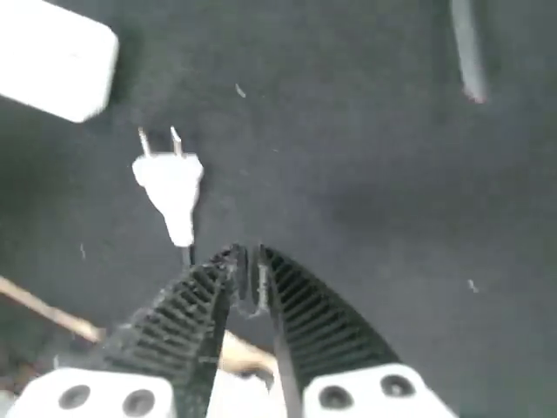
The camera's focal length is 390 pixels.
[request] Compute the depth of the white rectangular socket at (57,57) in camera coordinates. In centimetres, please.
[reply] 14.7
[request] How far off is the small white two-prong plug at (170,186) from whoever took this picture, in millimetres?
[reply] 173
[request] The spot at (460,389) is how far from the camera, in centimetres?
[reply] 23.4
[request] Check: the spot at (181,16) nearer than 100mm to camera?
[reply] nope
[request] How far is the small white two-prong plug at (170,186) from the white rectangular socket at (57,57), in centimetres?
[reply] 6.4
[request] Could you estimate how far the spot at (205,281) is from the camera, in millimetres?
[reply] 112
